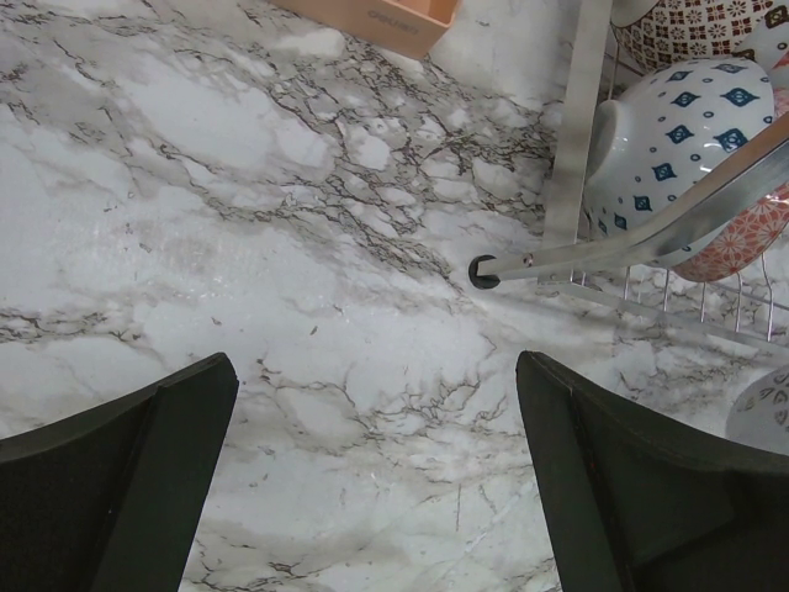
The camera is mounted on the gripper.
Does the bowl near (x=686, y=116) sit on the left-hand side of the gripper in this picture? No
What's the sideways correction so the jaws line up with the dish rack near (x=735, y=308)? Right 12.2 inches
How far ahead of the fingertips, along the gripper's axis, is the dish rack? 7.4 inches
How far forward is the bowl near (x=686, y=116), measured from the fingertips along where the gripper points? 5.3 inches
